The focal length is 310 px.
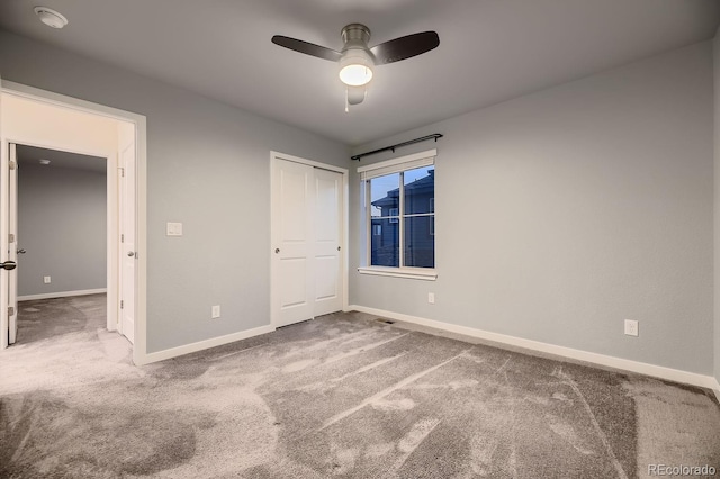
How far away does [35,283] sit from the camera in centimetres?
573

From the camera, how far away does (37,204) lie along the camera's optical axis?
586cm

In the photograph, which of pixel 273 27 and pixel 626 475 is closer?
pixel 626 475

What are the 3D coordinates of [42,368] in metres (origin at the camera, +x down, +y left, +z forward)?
(1.06, 2.61, 2.58)

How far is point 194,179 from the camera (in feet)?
10.0

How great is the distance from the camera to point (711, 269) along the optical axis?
225 cm

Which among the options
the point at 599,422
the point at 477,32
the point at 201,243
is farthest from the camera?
the point at 201,243

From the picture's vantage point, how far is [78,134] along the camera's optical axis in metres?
3.65

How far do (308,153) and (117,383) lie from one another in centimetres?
308

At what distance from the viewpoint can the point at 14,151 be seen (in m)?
3.28

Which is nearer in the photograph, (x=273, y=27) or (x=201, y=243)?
(x=273, y=27)

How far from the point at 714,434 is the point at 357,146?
439 cm

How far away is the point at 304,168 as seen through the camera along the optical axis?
13.5 feet

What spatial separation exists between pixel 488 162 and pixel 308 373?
8.99 feet

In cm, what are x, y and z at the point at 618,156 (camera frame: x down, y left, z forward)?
(-69, -214, 261)

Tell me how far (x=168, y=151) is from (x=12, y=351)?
240cm

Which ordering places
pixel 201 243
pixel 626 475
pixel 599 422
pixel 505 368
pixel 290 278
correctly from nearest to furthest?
pixel 626 475, pixel 599 422, pixel 505 368, pixel 201 243, pixel 290 278

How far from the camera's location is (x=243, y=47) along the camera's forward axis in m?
2.32

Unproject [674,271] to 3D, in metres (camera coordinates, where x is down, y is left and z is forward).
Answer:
(0.24, -2.38, 2.38)

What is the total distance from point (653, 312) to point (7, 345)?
19.0 feet

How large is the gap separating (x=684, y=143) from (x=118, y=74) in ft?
14.7

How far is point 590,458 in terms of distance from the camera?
1.53 metres

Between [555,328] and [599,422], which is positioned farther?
[555,328]
